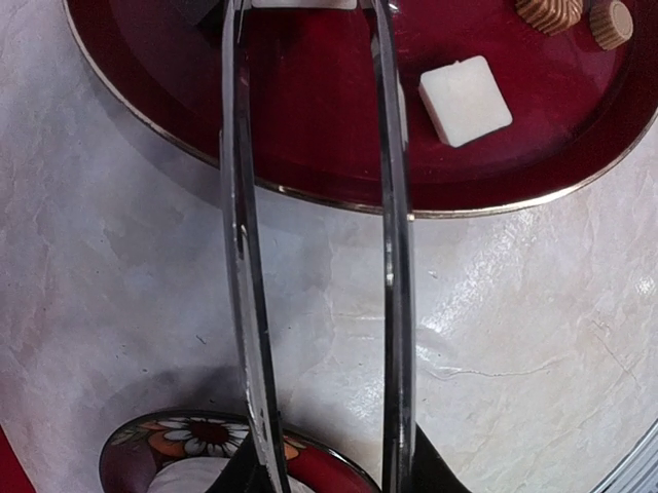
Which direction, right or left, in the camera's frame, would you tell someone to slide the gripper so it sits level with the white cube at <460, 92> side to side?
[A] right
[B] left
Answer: A
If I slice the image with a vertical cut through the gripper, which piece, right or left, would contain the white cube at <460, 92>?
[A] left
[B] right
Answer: B
